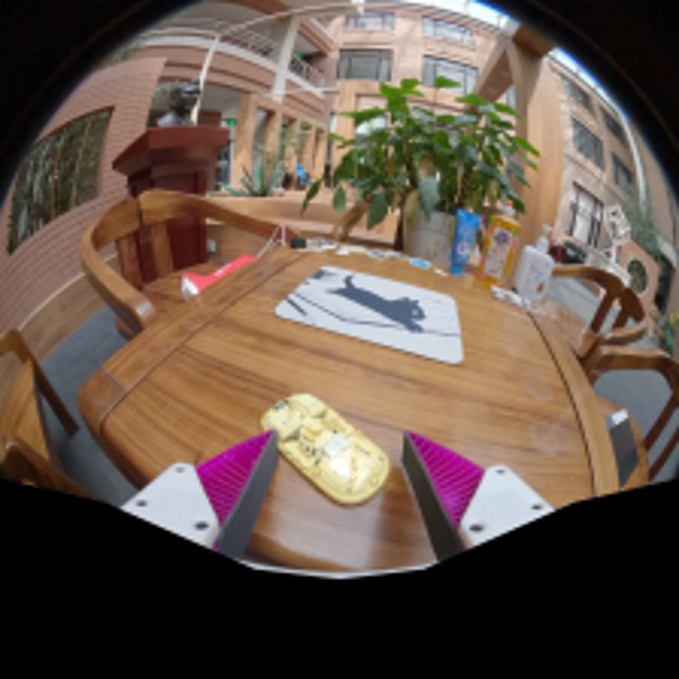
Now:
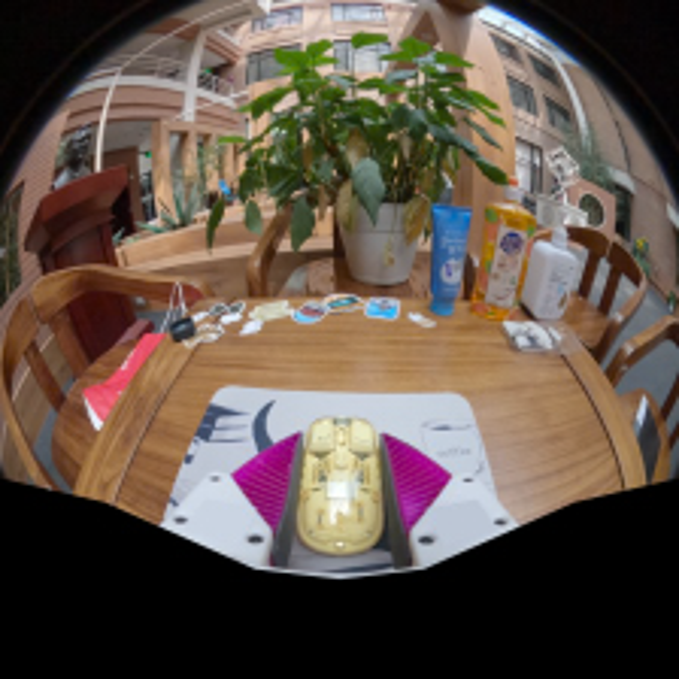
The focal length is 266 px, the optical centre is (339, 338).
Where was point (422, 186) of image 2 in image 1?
[470, 205]
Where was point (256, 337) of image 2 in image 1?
[345, 258]
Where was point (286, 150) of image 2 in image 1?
[374, 156]
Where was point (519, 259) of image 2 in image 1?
[507, 249]
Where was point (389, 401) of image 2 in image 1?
[413, 289]
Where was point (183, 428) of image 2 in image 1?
[302, 276]
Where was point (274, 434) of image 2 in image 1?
[354, 284]
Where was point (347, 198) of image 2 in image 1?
[413, 201]
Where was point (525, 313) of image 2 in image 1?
[511, 288]
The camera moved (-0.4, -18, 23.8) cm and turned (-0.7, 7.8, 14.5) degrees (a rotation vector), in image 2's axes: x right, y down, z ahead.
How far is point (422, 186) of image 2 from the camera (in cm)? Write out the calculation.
Same point in image 1: (470, 205)
Lens distortion: too large to triangulate
Estimated depth ≈ 67.5 cm
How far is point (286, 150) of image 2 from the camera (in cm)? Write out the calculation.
Same point in image 1: (374, 156)
Lens distortion: too large to triangulate
Estimated depth ≈ 76.6 cm
